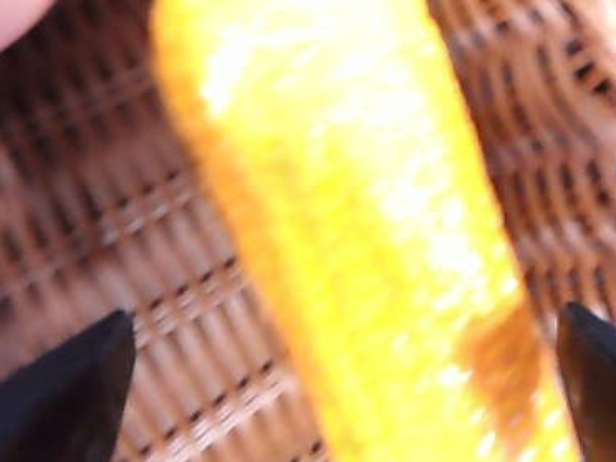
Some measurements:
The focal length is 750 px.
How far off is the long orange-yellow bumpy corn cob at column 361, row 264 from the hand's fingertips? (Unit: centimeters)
1.3 centimeters

